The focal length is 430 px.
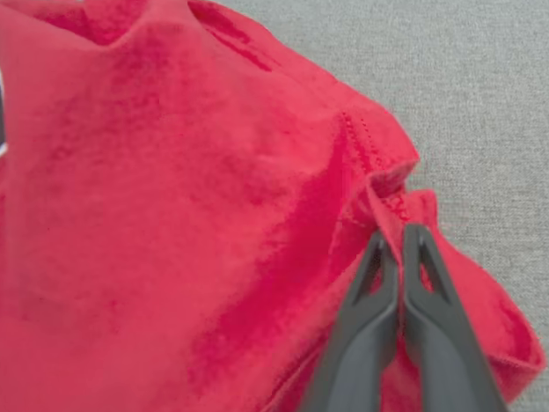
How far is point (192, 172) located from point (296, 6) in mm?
183

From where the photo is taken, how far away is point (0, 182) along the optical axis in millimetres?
166

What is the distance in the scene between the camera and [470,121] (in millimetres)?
182

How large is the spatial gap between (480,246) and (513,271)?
0.047 ft

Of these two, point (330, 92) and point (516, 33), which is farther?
point (516, 33)

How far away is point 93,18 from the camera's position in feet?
0.584

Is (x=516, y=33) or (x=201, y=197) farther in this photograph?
(x=516, y=33)

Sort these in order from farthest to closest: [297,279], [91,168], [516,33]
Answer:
[516,33] → [91,168] → [297,279]

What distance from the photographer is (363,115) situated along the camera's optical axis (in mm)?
141

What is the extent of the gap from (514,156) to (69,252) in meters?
0.163

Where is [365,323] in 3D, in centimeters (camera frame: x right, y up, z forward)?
(1.6, -2.1, 7.5)

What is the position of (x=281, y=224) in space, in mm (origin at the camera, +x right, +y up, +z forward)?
(3, -5, 125)

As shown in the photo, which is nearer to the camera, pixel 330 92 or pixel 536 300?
pixel 536 300

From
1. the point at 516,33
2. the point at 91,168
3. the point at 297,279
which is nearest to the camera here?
the point at 297,279

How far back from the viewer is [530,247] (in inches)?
5.49

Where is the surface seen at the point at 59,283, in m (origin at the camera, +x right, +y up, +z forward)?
(-0.060, -0.022, 0.141)

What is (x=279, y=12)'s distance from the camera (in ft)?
0.894

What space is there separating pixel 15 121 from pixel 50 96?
1.3 centimetres

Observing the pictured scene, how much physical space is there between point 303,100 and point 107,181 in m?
0.065

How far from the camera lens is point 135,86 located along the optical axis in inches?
5.78

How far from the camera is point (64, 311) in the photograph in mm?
139

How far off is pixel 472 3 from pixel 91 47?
8.58 inches

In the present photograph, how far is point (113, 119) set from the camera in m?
0.147
